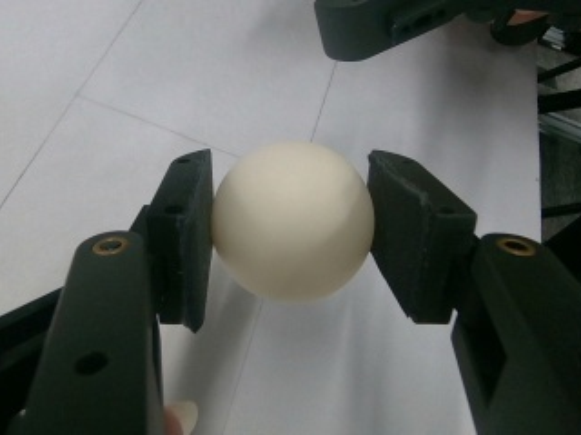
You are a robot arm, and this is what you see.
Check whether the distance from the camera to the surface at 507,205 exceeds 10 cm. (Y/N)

Y.

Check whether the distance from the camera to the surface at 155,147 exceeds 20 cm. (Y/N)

N.

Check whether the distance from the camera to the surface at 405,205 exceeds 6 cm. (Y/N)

Y.

